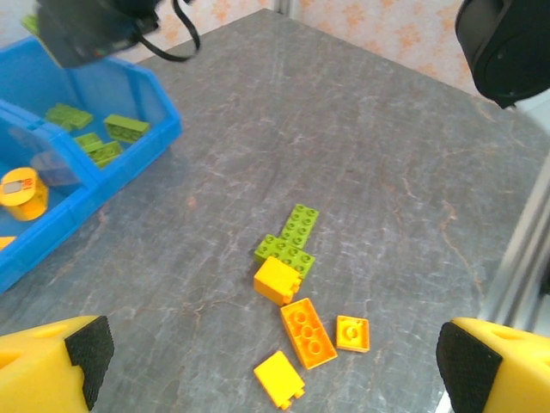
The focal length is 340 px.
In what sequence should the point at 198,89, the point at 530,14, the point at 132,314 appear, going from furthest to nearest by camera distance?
1. the point at 198,89
2. the point at 132,314
3. the point at 530,14

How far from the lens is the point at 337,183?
0.492m

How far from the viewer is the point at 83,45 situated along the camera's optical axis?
319mm

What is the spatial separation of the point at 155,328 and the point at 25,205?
221 millimetres

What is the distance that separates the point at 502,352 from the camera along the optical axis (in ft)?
0.228

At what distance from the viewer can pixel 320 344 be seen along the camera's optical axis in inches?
13.04

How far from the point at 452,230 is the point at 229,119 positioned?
0.381 m

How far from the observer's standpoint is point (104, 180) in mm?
397

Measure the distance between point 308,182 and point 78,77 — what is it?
0.386 m

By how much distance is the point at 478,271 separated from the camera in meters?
0.415

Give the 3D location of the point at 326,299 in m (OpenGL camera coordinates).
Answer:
(0.063, -0.104, -0.380)

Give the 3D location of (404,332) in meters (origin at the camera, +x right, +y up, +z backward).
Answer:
(0.144, -0.135, -0.362)

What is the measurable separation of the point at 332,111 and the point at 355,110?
4.4 cm

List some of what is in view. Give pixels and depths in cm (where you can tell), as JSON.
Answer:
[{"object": "label", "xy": [12, 188]}, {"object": "orange block", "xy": [277, 280], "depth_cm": 35.7}]

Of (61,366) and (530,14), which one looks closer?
(61,366)

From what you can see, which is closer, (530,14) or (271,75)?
(530,14)

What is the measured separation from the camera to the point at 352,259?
1.362 feet

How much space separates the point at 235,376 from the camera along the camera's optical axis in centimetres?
32.5
